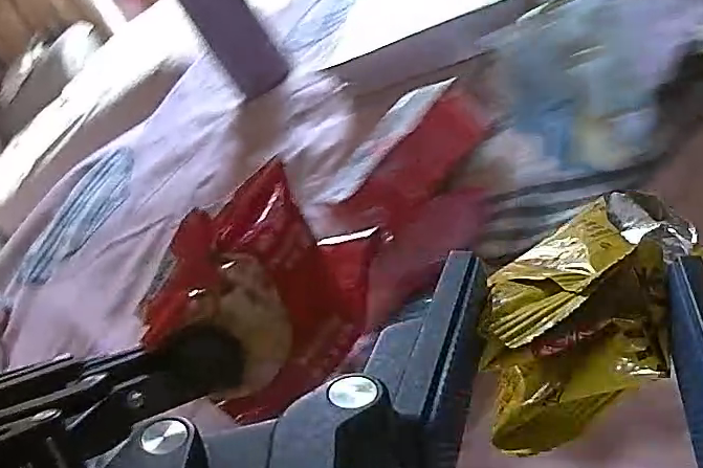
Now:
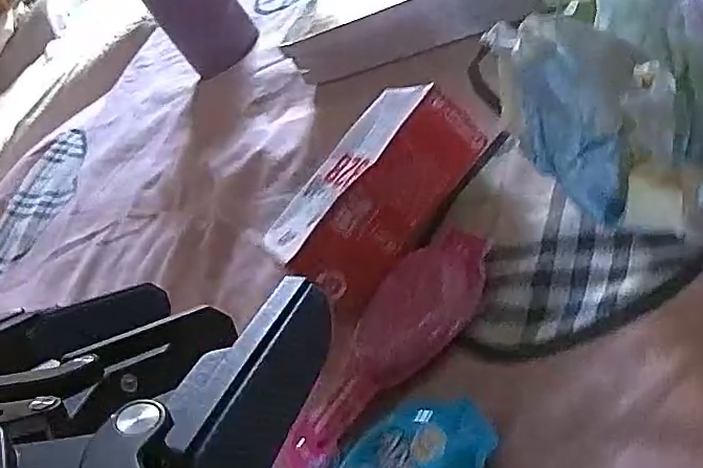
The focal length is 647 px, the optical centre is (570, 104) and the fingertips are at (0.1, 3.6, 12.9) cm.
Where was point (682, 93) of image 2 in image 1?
[618, 71]
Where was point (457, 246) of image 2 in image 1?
[467, 194]
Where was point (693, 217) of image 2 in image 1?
[629, 159]
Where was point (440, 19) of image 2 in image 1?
[449, 44]
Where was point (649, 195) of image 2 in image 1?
[595, 140]
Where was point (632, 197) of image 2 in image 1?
[587, 146]
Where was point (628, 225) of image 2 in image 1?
[585, 169]
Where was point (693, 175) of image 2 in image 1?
[623, 124]
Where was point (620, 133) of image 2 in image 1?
[576, 99]
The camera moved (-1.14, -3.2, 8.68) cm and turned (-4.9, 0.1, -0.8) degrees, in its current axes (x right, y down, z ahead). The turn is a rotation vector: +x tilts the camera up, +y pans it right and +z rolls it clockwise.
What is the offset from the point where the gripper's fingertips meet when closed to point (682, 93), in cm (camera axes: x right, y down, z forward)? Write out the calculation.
In image 1: (618, 71)
Lens distortion: small
With the camera's turn undone = (618, 71) rotated by (4.9, -0.1, 0.8) degrees = (618, 16)
Shift in y = 16 − 93 = -77 px
Pixels from centre = 16 − 104 = -88 px
Depth = (focal length × move down − pixels from centre × move ahead) / shift = (647 × (-3.2) − (-88) × 8.68) / (-77) = (-2070.4 − (-763.84)) / (-77) = -1306.56 / (-77) = 17.0 cm
Right of the camera = (x − centre x) × depth / focal length = (682 − 570) × 17.0 / 647 = 2.9 cm
Down from the camera = (y − centre y) × depth / focal length = (93 − 104) × 17.0 / 647 = -0.3 cm
Offset = (right, down, depth) − fingertips = (2.9, -0.3, 17.0) − (0.1, 3.6, 12.9) = (2.8, -3.9, 4.1) cm
If I closed now, would that point be between the fingertips? no
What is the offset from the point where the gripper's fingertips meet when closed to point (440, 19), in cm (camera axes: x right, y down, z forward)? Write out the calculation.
In image 1: (449, 44)
Lens distortion: small
With the camera's turn undone = (449, 44) rotated by (4.9, -0.1, 0.8) degrees = (448, -14)
Shift in y = -14 − 19 = -33 px
Pixels from centre = -14 − 104 = -118 px
Depth = (focal length × move down − pixels from centre × move ahead) / shift = (647 × (-3.2) − (-118) × 8.68) / (-33) = (-2070.4 − (-1024.24)) / (-33) = -1046.16 / (-33) = 31.7 cm
Right of the camera ≈ -6.5 cm
Down from the camera ≈ -4.3 cm
Offset = (right, down, depth) − fingertips = (-6.5, -4.3, 31.7) − (0.1, 3.6, 12.9) = (-6.6, -7.9, 18.8) cm
If I closed now, would that point be between the fingertips? no
